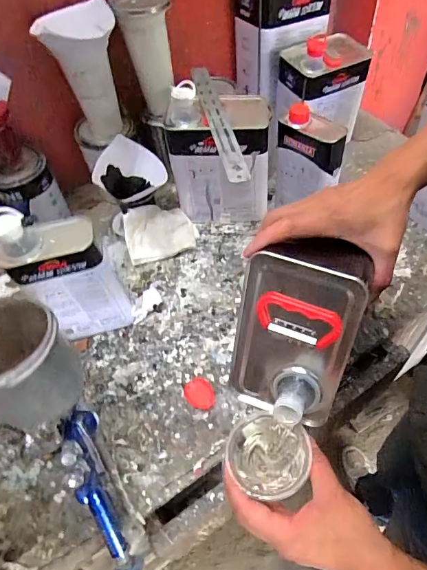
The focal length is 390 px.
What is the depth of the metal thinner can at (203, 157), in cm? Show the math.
Edges: (218, 97), (217, 224)
True span ≈ 22.9 cm
Span in the image = √((218 - 217)² + (224 - 97)²) = 127 px
Depth = focal length × true span / span in the image = 390 × 22.9 / 127 = 70.3 cm
